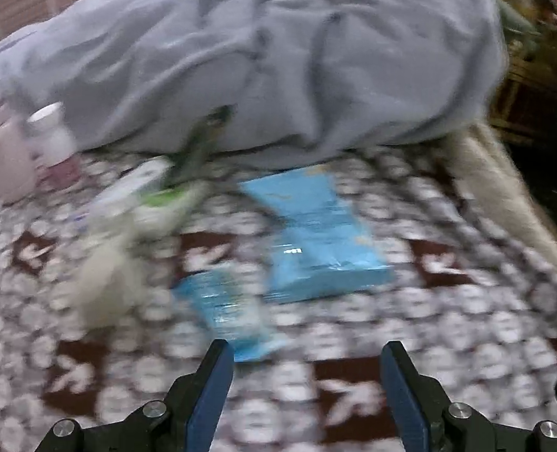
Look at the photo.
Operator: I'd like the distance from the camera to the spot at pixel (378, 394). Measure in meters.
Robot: 0.168 m
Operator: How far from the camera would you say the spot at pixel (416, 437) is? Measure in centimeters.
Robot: 6.6 cm
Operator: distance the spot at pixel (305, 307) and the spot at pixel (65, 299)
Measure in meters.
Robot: 0.204 m
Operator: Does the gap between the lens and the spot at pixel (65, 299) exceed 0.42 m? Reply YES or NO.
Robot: NO
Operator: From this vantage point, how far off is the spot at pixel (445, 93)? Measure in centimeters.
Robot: 27.9 cm
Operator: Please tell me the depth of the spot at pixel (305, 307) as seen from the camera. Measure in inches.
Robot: 8.8 in
